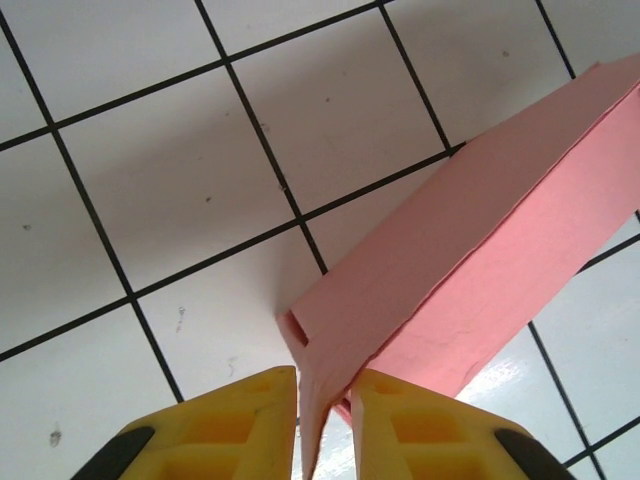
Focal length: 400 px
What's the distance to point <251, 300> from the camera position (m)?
Approximately 0.217 meters.

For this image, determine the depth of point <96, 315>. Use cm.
Roughly 20.7 centimeters from the viewpoint.

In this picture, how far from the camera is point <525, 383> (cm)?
That's 23.5 centimeters.

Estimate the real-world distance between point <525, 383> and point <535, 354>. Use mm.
Somewhere around 18 millimeters.

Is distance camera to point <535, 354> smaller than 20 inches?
Yep

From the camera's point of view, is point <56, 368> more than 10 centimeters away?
Yep

